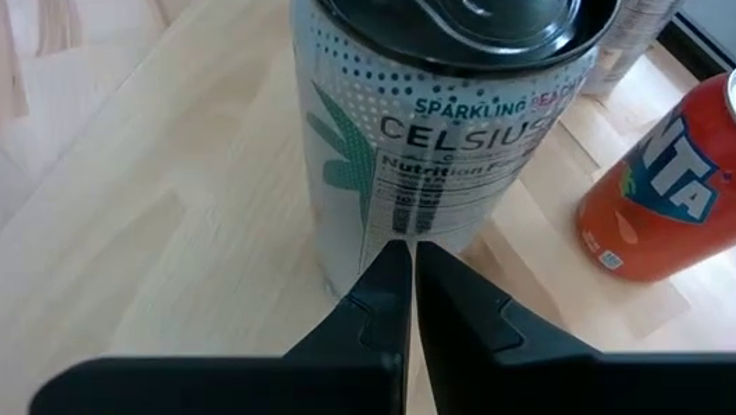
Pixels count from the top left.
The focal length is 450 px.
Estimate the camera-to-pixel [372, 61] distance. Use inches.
2.6 in
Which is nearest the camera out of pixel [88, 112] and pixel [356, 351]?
pixel [356, 351]
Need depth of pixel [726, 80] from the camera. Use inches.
6.8 in
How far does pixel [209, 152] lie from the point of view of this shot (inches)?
9.1 in
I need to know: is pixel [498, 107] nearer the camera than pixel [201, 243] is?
yes
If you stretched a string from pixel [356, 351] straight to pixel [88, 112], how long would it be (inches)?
12.0 in
